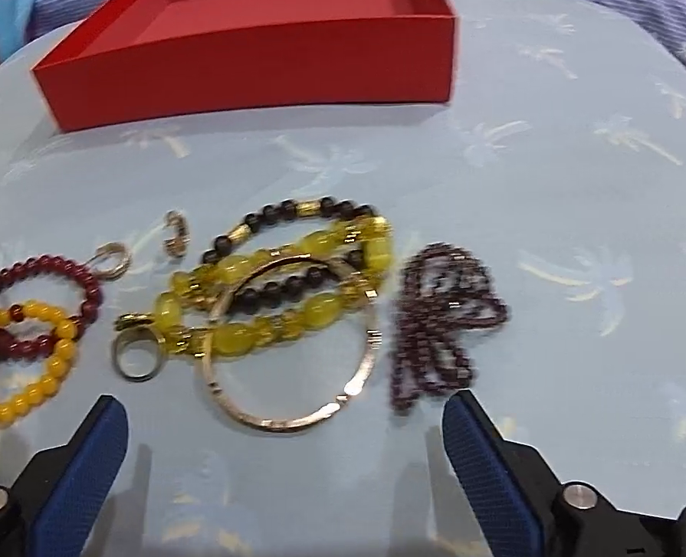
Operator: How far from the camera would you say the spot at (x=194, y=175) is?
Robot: That's 0.215 m.
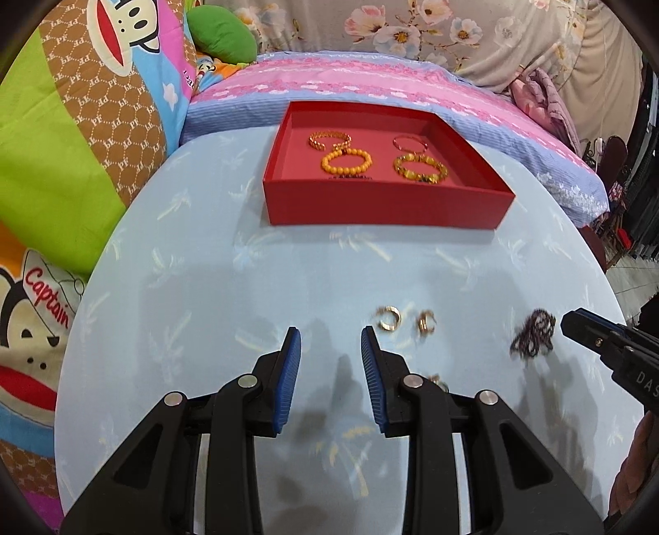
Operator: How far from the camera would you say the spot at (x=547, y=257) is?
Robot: That's 0.219 m.
